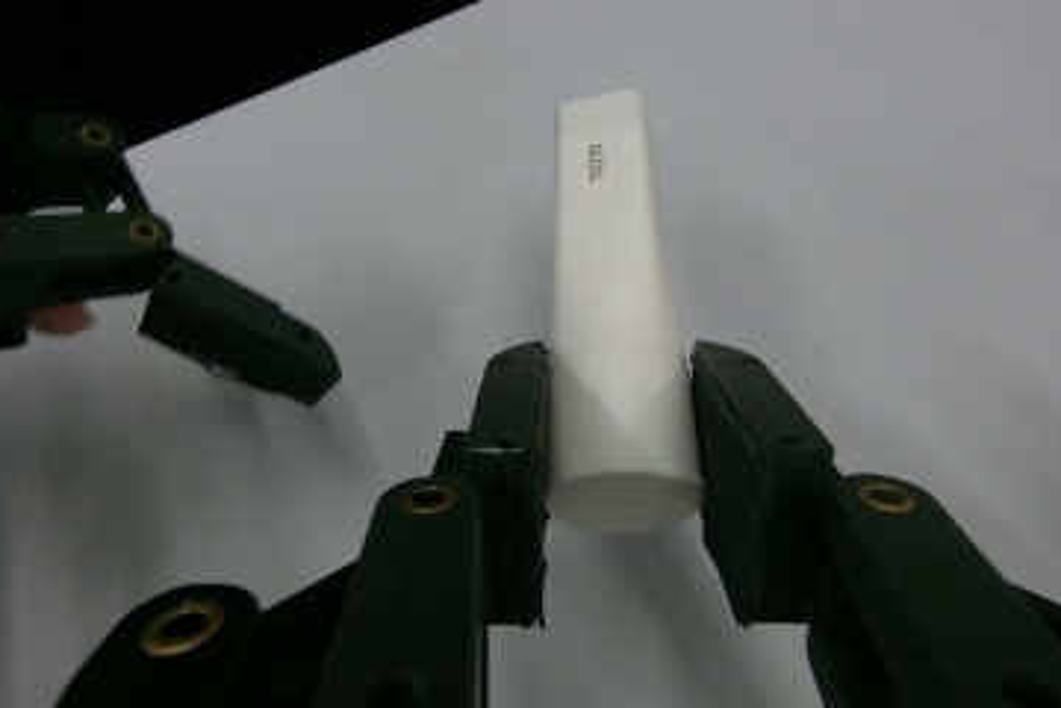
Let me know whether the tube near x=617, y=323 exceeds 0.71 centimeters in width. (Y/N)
Y.
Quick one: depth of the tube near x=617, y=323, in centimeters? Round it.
9 centimeters, roughly.
